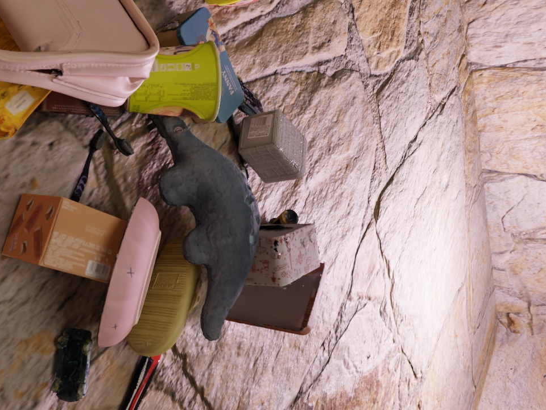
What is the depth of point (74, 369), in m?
0.644
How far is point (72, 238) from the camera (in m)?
0.569
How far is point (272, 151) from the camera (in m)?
0.908
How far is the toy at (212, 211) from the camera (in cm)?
75.2
